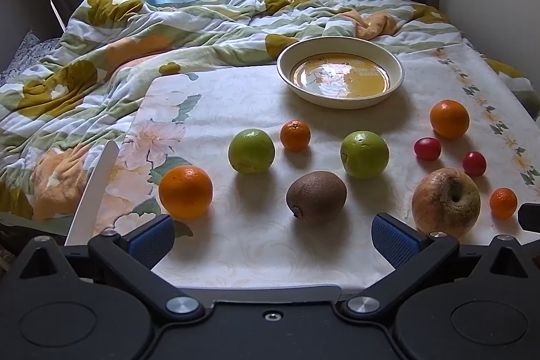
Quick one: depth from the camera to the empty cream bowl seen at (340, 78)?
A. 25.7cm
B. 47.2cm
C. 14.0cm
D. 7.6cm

B.

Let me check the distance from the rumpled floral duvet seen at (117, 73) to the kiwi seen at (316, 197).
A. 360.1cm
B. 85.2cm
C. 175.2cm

B.

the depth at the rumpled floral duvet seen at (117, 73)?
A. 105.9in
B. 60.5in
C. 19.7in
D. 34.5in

D.

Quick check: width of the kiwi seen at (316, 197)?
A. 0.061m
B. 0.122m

A.

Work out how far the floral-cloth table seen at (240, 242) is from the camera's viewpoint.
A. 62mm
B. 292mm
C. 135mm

B.

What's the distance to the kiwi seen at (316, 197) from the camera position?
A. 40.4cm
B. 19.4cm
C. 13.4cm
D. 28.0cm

D.

